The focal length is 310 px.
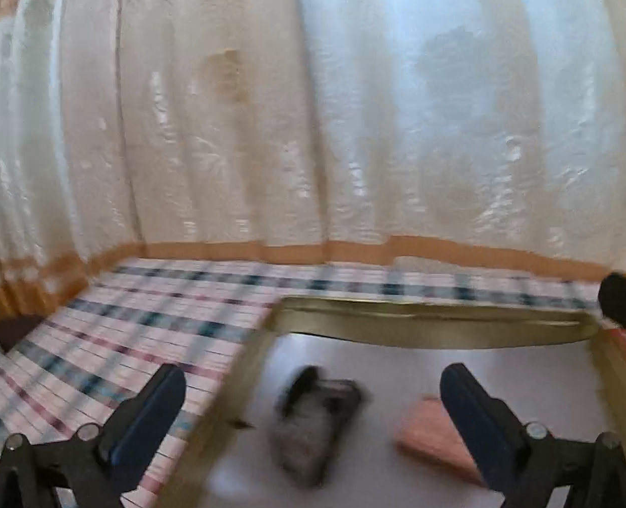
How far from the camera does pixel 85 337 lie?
0.27m

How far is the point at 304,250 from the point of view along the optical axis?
0.40m

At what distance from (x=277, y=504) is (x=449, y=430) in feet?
0.35

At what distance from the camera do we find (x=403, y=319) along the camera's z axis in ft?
0.76

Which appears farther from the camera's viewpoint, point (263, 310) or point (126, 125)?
point (126, 125)

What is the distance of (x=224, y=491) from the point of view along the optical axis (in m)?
0.13

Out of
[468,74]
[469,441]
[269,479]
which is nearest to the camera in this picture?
[469,441]

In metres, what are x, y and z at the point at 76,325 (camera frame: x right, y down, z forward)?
(-0.297, 0.083, 0.294)

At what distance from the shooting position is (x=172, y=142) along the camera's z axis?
1.228 feet

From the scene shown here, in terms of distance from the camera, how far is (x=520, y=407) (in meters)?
0.16

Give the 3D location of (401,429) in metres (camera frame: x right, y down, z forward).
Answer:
(0.051, 0.101, 0.151)

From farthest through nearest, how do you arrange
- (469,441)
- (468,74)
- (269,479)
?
1. (468,74)
2. (269,479)
3. (469,441)

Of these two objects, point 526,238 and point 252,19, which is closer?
point 252,19

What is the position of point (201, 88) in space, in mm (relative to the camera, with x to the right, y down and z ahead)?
(-142, -216, 336)

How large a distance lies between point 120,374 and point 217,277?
0.635ft

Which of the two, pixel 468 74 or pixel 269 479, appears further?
pixel 468 74

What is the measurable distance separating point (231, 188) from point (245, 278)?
0.12 m

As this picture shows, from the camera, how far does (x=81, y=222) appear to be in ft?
1.40

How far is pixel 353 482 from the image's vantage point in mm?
133

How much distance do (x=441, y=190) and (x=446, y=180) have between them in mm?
14

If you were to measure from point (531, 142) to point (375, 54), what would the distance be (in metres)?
0.20

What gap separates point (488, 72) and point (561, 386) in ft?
1.03

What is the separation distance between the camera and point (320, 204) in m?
0.37
